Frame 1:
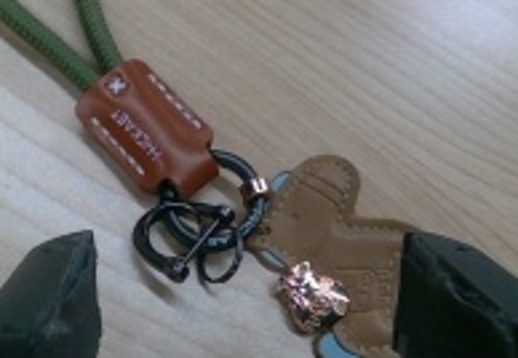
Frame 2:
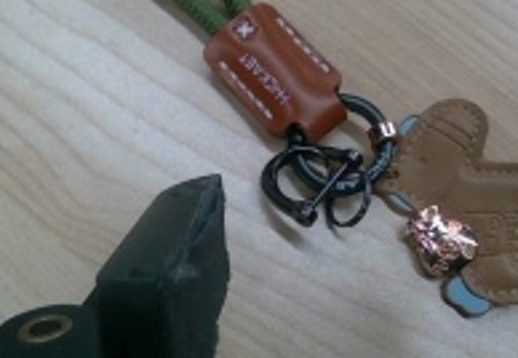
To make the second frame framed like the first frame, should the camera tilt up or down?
up
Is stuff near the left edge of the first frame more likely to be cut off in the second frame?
no
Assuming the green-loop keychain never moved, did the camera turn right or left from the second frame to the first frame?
right
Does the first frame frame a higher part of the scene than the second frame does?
yes
